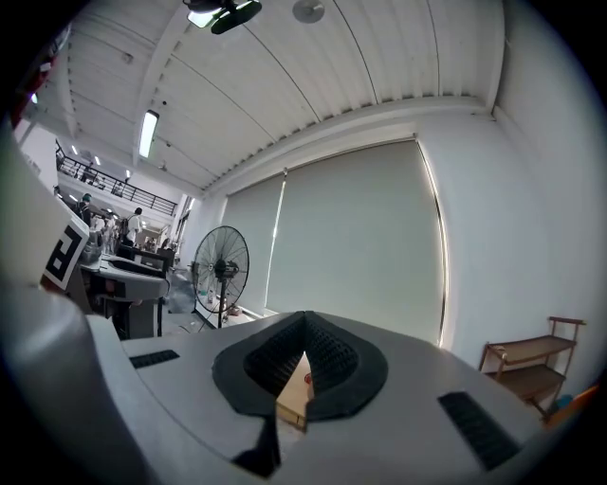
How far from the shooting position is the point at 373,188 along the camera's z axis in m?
1.289

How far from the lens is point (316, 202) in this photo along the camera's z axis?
1.603 metres

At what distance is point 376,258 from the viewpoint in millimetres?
1126

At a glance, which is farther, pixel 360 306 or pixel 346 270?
pixel 346 270

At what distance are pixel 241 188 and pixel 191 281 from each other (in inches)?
81.77

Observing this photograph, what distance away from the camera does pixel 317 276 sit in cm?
136.3

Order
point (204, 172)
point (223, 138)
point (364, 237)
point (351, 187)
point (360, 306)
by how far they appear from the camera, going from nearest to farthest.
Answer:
point (360, 306) < point (364, 237) < point (351, 187) < point (223, 138) < point (204, 172)

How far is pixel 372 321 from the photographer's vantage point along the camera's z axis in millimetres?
1001

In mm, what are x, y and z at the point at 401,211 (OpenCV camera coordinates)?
(838, -240, 1100)

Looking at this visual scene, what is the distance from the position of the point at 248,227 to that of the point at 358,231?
1644 millimetres

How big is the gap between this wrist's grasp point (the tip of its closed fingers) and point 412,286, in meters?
1.202

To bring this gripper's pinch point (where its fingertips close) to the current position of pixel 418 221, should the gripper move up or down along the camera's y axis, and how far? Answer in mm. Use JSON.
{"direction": "up", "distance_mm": 203}

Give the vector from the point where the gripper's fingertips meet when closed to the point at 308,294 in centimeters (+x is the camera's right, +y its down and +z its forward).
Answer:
(4.1, 49.0, 125.4)

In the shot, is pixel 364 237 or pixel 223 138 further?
pixel 223 138

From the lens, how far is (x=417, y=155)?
1.103 metres

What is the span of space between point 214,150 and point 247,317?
2.755m

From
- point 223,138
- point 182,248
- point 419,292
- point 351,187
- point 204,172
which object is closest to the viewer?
point 419,292

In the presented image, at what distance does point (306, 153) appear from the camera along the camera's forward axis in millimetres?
1716

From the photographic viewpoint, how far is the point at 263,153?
2.030 meters

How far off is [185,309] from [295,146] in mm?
3395

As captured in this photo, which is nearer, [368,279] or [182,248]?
[368,279]

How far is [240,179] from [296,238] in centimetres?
181.1

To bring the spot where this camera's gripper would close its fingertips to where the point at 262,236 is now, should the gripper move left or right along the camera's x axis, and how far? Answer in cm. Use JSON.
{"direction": "left", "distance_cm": 58.9}

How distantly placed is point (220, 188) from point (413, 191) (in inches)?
137.73

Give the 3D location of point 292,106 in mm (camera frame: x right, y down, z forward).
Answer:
(-150, -1569, 1330)

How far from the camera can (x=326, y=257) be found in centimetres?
136.6

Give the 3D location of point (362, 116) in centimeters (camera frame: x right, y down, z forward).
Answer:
(62.4, -134.0, 120.9)
